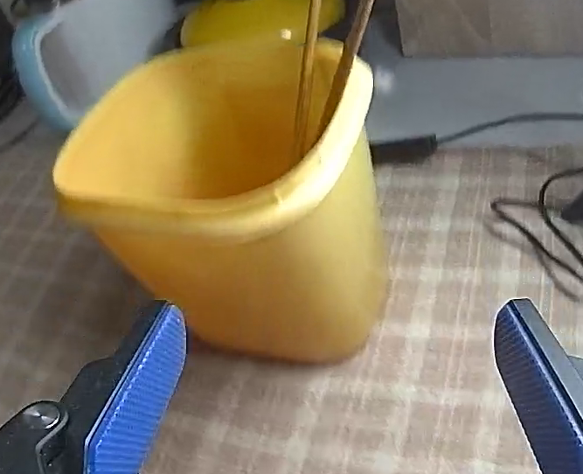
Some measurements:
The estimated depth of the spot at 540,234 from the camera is 30.0 centimeters.
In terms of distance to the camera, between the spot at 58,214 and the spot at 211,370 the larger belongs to the spot at 58,214.
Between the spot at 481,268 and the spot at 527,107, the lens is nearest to the spot at 481,268.
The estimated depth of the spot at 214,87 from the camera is 28.0 centimeters.
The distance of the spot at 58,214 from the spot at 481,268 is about 35.8 centimeters.
